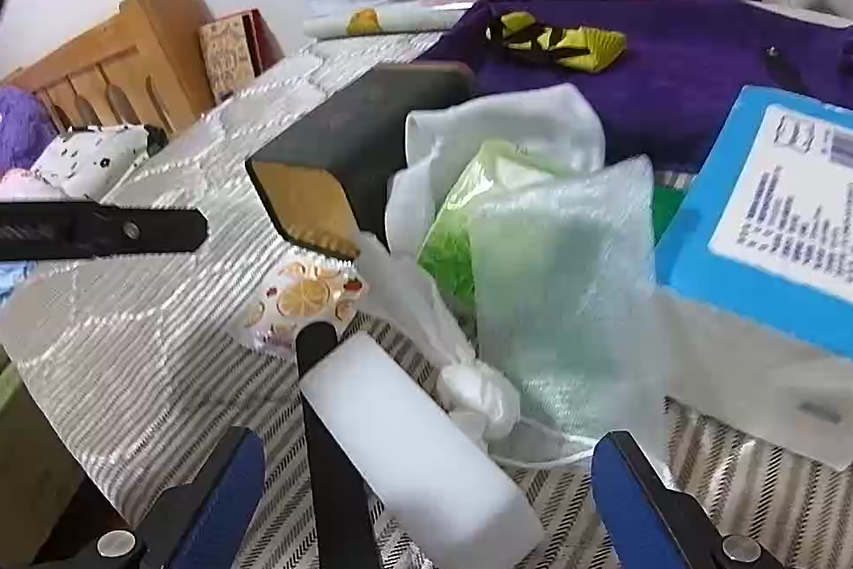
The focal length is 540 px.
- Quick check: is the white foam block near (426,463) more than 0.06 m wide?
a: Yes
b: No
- b
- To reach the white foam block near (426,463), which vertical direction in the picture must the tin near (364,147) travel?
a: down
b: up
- a
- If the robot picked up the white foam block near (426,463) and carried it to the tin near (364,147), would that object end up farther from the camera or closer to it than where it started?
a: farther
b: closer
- a
